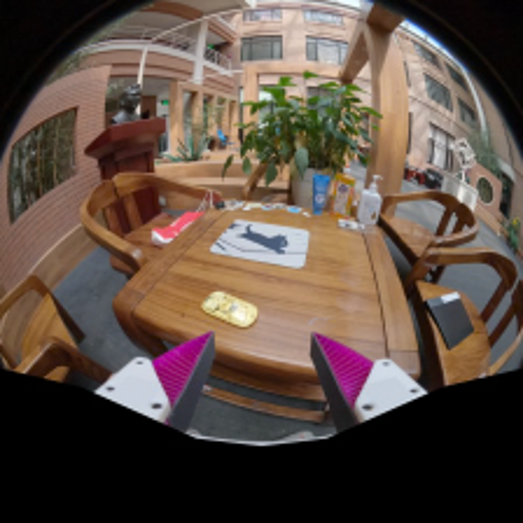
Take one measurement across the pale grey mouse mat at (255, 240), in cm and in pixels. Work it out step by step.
Actual size ≈ 25.9 cm
Opposite edges: (222, 235), (307, 250)
Size in pixels = √((307 - 222)² + (250 - 235)²) = 86 px
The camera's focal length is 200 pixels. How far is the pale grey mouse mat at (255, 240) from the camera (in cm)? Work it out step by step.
Distance from the camera = focal length · actual size / size in pixels = 200 · 25.9 / 86 = 60.2 cm
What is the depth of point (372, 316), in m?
0.371
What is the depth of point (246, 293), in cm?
43.1
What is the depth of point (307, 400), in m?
0.664
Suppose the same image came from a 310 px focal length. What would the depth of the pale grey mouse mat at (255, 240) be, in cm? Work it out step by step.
Distance from the camera = focal length · actual size / size in pixels = 310 · 25.9 / 86 = 93.4 cm
